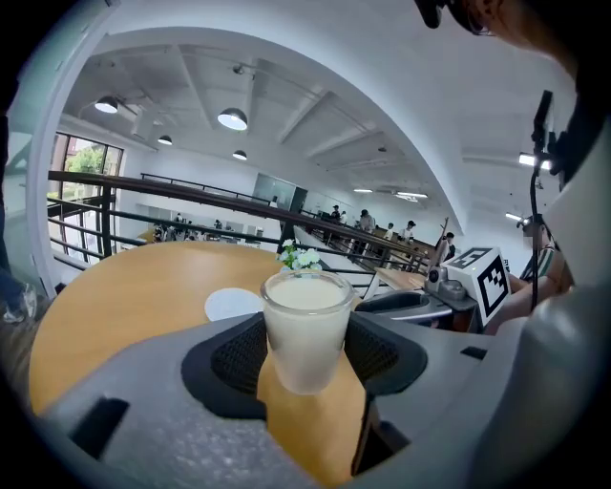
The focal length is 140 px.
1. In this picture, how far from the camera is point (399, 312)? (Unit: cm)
13.7 centimeters
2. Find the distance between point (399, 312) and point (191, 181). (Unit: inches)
299.8 inches
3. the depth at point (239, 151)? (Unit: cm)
436.8 centimeters
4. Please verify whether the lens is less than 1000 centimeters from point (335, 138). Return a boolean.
true
